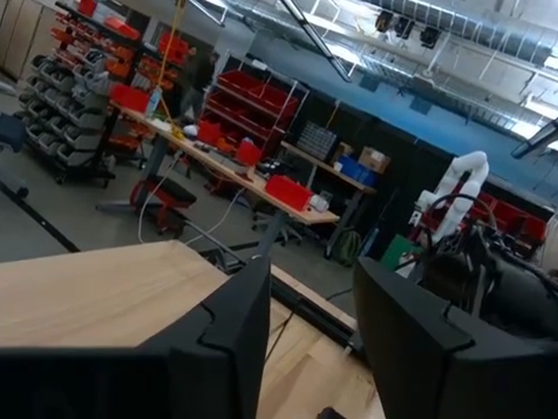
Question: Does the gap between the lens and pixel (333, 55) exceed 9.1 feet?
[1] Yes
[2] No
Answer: 1

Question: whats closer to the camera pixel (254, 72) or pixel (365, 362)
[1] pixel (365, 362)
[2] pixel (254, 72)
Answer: 1

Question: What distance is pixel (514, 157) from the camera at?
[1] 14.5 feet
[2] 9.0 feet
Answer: 1

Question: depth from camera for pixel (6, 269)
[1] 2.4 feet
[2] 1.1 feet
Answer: 2

